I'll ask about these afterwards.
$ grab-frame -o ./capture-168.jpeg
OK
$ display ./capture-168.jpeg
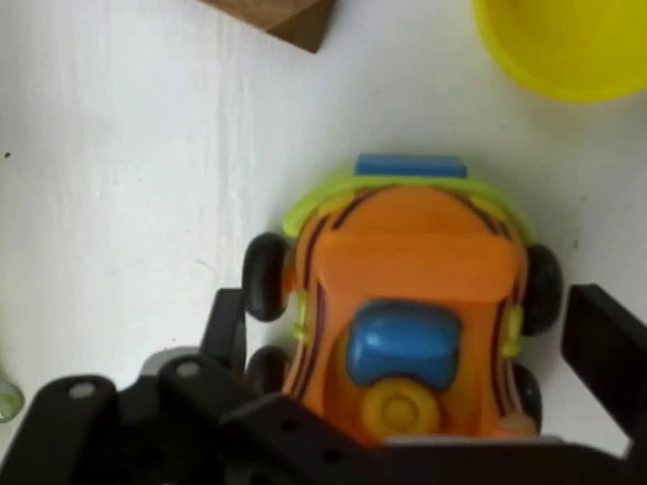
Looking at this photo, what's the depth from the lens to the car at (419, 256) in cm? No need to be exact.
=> 16 cm
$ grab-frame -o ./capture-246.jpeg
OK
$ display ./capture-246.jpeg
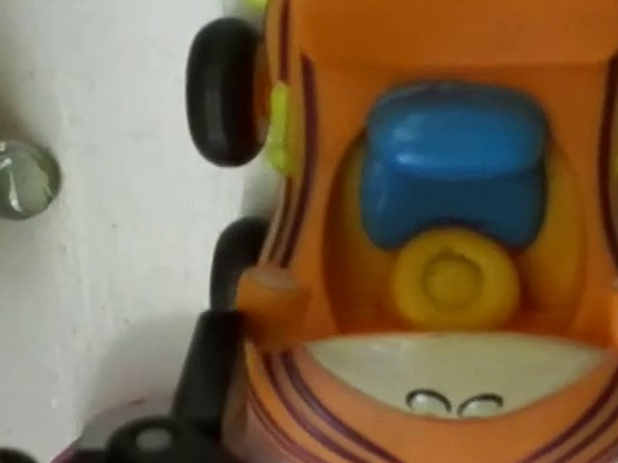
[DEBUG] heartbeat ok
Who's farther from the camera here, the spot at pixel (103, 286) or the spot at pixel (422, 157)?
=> the spot at pixel (103, 286)
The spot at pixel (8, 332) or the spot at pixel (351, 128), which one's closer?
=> the spot at pixel (351, 128)
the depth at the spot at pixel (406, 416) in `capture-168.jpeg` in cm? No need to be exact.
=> 15 cm
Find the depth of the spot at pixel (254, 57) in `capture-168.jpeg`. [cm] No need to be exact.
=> 19 cm
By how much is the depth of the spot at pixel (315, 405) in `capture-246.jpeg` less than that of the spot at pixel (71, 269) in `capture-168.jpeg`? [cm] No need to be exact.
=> 6 cm
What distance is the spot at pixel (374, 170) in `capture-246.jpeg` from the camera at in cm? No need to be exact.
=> 15 cm
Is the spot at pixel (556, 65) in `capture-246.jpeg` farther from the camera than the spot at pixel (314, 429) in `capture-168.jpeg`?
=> yes
